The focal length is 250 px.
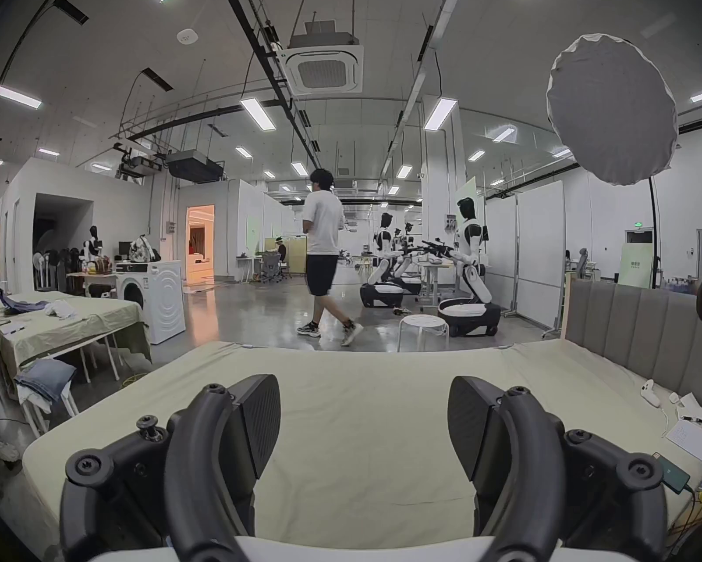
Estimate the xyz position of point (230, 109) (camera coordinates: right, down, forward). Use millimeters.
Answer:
(-2365, -3235, 3684)

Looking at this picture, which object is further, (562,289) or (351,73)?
(351,73)

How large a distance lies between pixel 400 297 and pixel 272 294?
2.966m

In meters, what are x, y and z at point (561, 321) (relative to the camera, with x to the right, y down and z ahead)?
(2.468, 0.519, 2.219)

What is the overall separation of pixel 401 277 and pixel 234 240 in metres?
5.007

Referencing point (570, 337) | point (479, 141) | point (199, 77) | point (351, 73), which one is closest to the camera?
point (570, 337)

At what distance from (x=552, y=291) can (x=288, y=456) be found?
10.397ft

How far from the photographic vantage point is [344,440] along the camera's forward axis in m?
0.555

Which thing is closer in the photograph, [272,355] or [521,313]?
[272,355]

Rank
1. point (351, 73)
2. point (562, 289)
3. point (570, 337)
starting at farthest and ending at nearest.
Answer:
point (351, 73)
point (562, 289)
point (570, 337)

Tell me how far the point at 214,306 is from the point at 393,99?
6813 millimetres

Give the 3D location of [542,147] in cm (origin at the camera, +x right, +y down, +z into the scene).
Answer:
(655.8, -455.2, 602.6)

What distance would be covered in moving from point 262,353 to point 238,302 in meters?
3.773

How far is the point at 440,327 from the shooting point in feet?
5.378

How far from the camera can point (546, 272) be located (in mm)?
2465

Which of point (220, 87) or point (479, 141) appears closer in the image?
point (220, 87)

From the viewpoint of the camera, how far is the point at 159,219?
5966 millimetres

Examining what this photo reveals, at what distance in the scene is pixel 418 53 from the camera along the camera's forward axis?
3703mm

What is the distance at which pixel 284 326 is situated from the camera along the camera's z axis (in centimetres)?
314.8

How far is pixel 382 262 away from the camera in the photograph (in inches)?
164.30

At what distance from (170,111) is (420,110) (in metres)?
7.456

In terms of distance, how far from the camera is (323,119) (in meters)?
6.868

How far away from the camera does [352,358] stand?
1089mm
